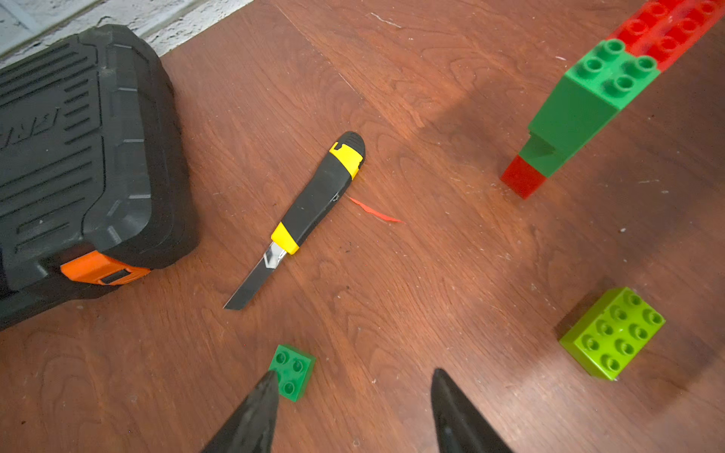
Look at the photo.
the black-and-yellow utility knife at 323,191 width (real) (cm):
3.1
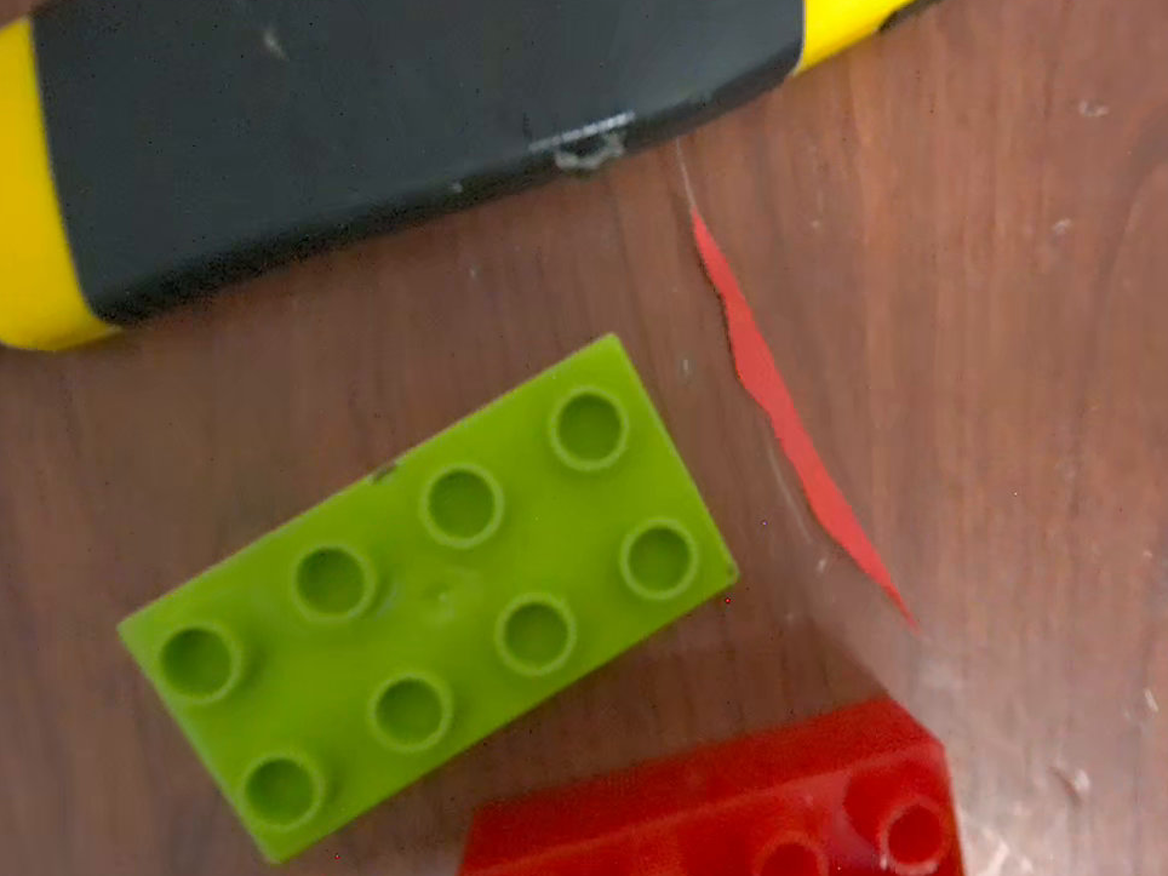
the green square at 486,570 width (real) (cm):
3.2
